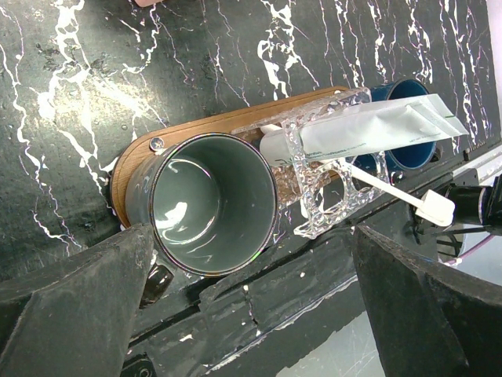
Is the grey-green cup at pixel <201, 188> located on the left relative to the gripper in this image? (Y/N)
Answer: Y
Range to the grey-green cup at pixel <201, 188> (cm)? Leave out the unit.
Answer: 29.0
